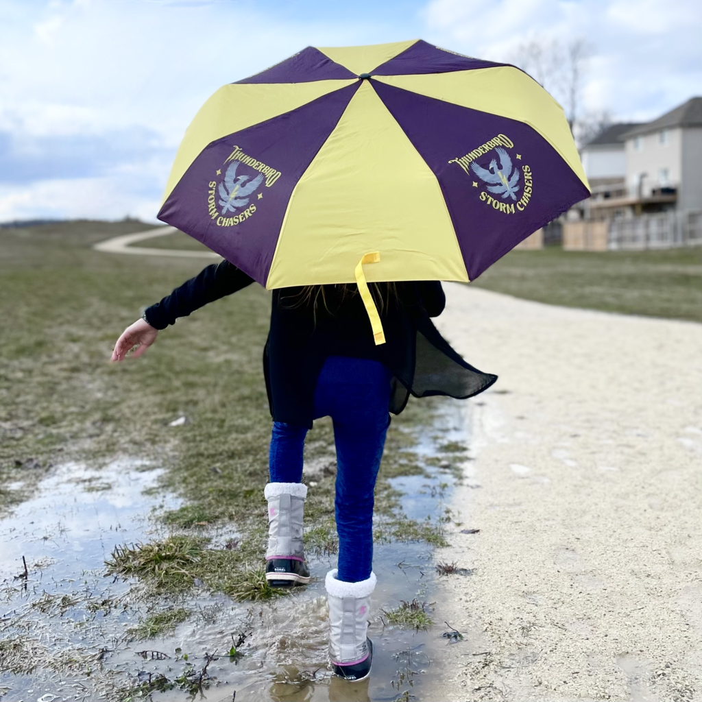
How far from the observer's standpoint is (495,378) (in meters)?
2.59

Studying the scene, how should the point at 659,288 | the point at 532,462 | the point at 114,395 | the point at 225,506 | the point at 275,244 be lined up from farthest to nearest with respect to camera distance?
the point at 659,288 > the point at 114,395 > the point at 532,462 > the point at 225,506 > the point at 275,244

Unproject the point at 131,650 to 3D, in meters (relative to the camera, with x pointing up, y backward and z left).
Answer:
(-1.05, -2.64, 0.77)

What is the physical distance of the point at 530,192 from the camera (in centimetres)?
239

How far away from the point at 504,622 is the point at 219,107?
7.05ft

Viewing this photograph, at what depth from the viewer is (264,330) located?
10.6 meters

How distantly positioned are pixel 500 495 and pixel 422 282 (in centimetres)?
212

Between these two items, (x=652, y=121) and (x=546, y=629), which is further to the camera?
(x=652, y=121)

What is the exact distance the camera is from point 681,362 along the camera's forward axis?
8195 millimetres

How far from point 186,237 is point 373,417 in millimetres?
35009

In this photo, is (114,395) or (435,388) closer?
(435,388)

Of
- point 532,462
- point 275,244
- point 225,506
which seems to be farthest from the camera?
point 532,462

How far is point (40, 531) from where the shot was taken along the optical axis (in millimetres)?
3732

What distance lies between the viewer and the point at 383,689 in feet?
8.05

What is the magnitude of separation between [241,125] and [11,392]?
204 inches

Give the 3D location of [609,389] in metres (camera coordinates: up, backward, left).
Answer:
(-0.36, -6.95, -2.38)

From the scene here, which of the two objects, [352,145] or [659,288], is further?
[659,288]

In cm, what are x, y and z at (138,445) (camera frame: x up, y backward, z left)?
(-66, -529, 149)

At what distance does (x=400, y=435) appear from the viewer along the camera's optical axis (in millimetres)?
5617

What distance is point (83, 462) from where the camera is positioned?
16.1 feet

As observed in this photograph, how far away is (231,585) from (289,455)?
27.2 inches

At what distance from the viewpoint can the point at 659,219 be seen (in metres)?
34.3

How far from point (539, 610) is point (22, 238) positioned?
3183 centimetres
